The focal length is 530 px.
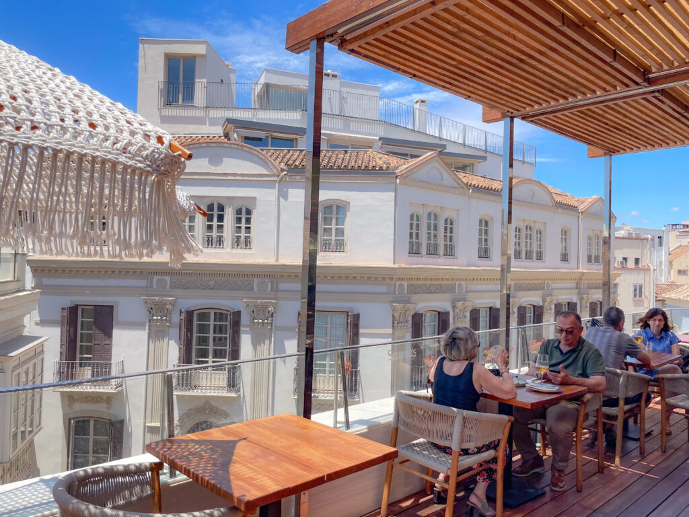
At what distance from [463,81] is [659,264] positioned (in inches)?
1966

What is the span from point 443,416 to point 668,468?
247 cm

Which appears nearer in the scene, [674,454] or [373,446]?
[373,446]

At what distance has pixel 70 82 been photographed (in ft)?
7.62

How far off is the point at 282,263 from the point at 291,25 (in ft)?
49.3

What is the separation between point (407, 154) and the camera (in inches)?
1025

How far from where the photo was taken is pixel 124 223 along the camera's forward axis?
2191mm

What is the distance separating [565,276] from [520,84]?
78.4ft

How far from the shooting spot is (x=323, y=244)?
19.3 m

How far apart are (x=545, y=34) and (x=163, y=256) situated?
56.7 ft

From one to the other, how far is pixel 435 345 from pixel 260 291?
14402mm

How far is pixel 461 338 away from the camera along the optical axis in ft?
11.3

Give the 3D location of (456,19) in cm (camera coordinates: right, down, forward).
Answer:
(73, -155, 344)

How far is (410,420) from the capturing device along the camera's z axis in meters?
3.40

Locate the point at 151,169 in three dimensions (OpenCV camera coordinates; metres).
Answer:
(-0.80, -0.37, 2.20)

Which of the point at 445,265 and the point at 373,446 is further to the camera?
the point at 445,265

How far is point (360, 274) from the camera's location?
1864cm

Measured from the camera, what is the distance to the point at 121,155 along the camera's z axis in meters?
2.13

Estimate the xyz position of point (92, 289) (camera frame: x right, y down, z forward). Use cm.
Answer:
(-885, 110, 1861)

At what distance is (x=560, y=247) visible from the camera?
26625 millimetres

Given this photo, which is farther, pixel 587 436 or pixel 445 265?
pixel 445 265

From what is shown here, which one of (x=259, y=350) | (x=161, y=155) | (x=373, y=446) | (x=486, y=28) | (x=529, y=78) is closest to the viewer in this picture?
(x=161, y=155)

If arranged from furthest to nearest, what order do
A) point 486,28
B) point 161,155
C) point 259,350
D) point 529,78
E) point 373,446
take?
point 259,350
point 529,78
point 486,28
point 373,446
point 161,155
